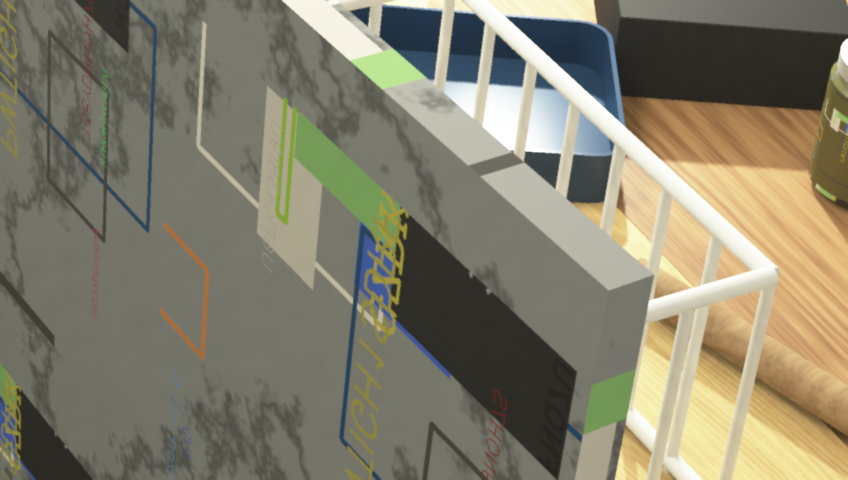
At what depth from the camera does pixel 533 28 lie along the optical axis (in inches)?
67.03

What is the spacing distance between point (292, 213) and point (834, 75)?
2.211 feet

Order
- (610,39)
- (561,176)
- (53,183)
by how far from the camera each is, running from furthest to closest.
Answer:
(610,39), (561,176), (53,183)

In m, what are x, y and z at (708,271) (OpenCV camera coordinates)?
(0.152, 0.017, 1.290)

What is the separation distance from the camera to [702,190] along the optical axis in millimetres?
1610

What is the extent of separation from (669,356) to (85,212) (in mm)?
431

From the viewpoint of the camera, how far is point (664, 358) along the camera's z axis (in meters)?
1.459

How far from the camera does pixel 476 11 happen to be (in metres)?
1.436

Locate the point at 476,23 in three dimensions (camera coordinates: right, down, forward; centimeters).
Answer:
(3.7, -15.2, 170.0)

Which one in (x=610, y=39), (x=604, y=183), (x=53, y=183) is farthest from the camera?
(x=610, y=39)

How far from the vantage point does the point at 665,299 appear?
1.212 m

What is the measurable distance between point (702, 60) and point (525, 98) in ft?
0.983

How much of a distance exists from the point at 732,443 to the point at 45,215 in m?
0.389

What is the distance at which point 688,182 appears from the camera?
5.302ft

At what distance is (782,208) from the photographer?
1602mm

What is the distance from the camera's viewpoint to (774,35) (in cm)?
166.9

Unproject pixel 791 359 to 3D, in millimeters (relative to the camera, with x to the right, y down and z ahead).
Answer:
(217, 71, 1428)

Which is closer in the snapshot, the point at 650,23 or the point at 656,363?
the point at 656,363

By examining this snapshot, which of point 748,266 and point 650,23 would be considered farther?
point 650,23

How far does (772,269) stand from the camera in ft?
4.076

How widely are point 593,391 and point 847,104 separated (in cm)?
76.2

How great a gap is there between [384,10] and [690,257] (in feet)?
0.986
